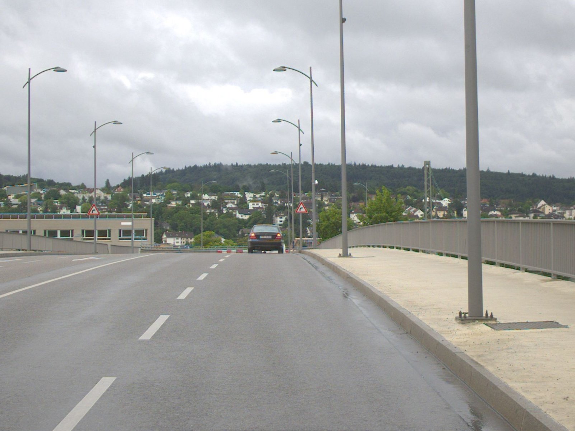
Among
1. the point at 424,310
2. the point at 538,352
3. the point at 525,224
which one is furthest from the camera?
the point at 525,224

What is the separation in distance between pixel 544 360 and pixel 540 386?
1.40 meters

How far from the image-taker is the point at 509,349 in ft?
32.3

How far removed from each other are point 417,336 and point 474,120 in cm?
252

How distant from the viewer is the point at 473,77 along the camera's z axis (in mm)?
13680

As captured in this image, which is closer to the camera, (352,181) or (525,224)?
(525,224)

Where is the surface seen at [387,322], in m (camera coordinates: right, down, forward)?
(1.21, 1.29, 14.89)

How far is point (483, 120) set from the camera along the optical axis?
13670 mm

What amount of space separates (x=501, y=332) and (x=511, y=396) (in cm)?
316

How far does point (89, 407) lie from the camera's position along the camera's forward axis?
7.76m

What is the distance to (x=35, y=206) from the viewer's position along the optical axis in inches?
2291

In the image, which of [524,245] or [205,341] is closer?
[205,341]

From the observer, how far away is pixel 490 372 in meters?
9.57

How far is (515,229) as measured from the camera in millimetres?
24138

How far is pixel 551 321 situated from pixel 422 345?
5.49 ft

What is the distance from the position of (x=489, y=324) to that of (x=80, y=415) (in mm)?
6094

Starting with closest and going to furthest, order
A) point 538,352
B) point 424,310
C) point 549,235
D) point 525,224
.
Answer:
1. point 538,352
2. point 424,310
3. point 549,235
4. point 525,224

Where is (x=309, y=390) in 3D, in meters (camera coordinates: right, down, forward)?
(0.15, 1.21, 8.54)

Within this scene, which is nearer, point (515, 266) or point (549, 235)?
point (549, 235)

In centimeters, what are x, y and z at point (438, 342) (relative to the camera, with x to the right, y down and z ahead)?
(148, 124, 1209)

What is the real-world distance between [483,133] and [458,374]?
4.77 meters

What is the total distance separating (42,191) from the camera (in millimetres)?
57971

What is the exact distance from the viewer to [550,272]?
828 inches
